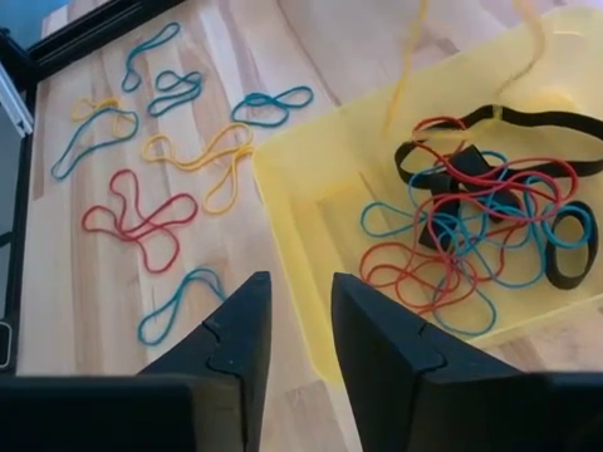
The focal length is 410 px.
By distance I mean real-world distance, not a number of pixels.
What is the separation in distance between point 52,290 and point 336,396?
0.985 feet

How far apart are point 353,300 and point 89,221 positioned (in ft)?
1.340

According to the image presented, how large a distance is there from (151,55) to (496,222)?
0.466 metres

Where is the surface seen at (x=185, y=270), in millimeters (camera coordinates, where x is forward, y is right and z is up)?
(357, -104, -40)

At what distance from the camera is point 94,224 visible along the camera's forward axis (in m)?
0.416

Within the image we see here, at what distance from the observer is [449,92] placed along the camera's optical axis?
0.319 metres

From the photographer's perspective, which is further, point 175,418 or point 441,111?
point 441,111

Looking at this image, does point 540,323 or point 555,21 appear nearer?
point 540,323

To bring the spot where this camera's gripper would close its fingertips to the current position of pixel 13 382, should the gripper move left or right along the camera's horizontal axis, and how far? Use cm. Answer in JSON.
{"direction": "left", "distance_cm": 2.7}

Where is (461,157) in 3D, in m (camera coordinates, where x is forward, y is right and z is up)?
(0.298, 0.113, 0.049)

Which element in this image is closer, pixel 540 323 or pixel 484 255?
pixel 540 323

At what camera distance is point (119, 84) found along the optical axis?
51.8cm

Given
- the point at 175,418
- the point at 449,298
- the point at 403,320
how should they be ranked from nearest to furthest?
the point at 175,418 → the point at 403,320 → the point at 449,298

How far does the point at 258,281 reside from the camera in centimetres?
9.8

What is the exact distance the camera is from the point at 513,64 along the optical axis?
0.314m

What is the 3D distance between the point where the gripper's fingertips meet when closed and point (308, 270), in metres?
0.214

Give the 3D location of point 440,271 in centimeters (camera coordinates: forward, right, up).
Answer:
(29.4, 9.7, -3.2)

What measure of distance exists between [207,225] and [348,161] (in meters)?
0.139

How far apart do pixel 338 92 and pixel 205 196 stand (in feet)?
0.540

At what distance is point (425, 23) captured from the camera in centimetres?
41.0

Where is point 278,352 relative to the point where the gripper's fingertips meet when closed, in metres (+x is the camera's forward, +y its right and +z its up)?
(0.192, -0.019, -0.075)

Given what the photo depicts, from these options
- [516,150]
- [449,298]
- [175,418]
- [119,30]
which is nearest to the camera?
[175,418]

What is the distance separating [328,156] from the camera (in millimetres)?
335

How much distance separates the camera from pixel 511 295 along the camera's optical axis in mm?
275

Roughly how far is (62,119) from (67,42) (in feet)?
0.503

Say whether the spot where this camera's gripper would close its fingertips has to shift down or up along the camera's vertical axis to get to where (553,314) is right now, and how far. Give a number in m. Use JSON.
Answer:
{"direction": "down", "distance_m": 0.033}

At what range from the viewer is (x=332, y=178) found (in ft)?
1.160
